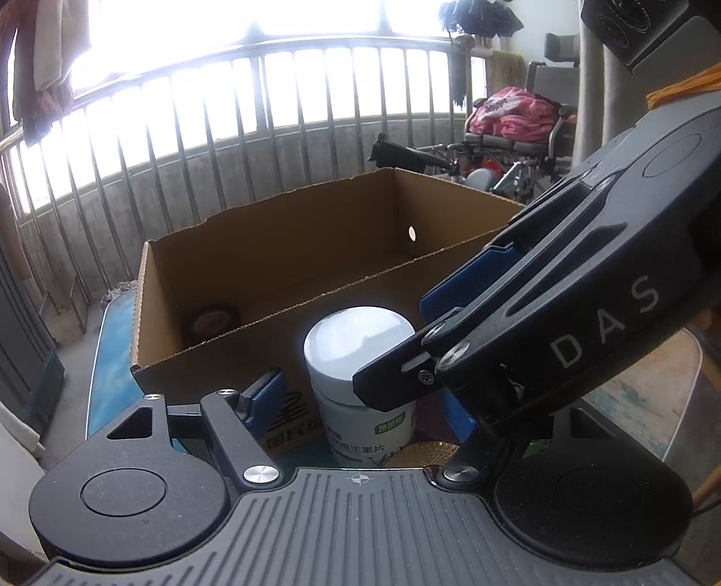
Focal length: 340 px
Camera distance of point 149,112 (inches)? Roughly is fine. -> 47in.
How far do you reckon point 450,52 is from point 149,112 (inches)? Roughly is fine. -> Estimated: 66in.
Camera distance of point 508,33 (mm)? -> Its depth is about 1224mm.
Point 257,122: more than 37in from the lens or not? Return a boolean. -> true
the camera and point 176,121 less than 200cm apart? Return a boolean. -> true
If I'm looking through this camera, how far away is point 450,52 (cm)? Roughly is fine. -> Roughly 157cm from the viewpoint.
